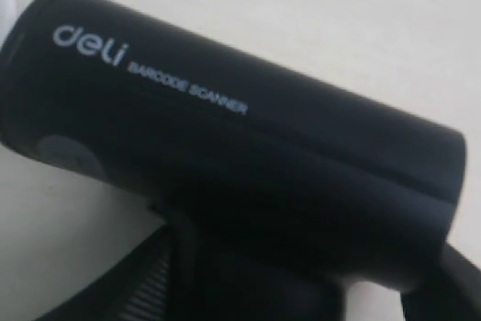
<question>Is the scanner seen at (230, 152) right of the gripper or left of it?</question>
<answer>Left, I think.</answer>
